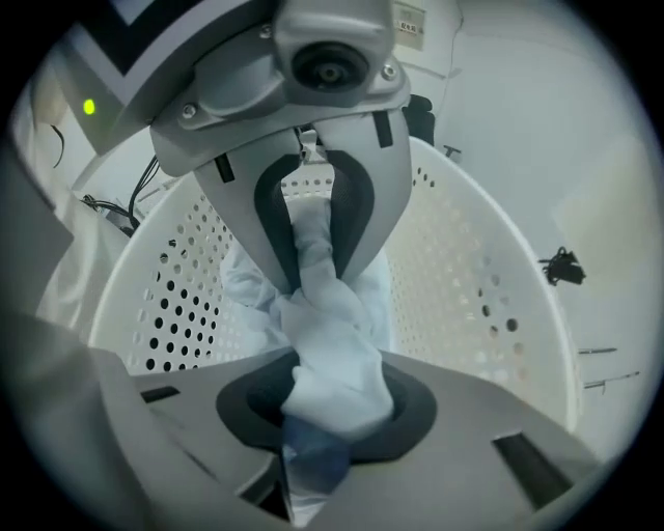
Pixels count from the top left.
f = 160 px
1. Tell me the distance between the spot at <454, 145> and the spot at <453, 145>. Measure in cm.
1.7 cm
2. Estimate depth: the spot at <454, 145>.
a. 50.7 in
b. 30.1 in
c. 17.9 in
a. 50.7 in
